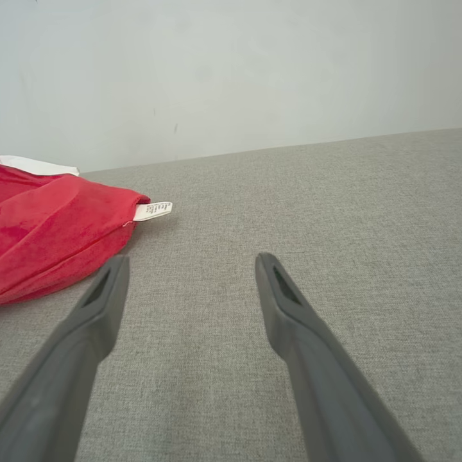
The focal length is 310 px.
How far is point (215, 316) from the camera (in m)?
0.20
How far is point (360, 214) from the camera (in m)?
0.25
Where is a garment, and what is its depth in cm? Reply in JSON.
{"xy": [1, 235], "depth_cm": 24.7}
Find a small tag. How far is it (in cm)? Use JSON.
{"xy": [149, 210], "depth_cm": 26.5}
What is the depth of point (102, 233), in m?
0.24
